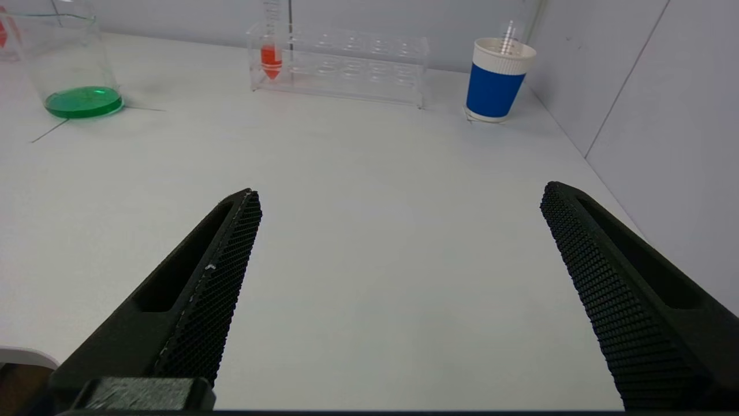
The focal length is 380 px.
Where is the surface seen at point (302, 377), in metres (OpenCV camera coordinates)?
(-0.040, 0.093, 0.213)

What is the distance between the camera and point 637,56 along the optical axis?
38.3 cm

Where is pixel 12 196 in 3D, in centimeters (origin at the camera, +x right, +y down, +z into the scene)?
(-29.4, -1.3, 30.5)

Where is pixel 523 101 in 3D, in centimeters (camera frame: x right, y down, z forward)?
(23.4, -17.2, 57.9)

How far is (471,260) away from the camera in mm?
300

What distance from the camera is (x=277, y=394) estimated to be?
0.203m

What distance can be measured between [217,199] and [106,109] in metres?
0.214

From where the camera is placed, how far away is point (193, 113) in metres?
0.443

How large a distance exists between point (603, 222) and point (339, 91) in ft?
1.516

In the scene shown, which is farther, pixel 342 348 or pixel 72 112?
pixel 72 112

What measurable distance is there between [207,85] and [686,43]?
530 millimetres

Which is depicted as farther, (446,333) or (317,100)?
(317,100)

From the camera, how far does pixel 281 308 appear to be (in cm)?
24.7

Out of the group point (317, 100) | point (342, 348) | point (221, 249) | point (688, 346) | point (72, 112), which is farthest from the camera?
point (317, 100)

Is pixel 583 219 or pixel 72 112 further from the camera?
pixel 72 112

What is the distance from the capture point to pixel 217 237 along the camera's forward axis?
10.0 centimetres

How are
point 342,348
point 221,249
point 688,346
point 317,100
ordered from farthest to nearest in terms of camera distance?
1. point 317,100
2. point 342,348
3. point 221,249
4. point 688,346

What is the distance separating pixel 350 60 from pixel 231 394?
48.6 centimetres

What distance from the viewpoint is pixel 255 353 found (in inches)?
8.69

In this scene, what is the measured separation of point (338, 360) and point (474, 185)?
23.5 cm

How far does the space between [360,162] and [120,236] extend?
22.2cm

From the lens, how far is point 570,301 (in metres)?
0.276

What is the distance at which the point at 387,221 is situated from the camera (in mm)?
327
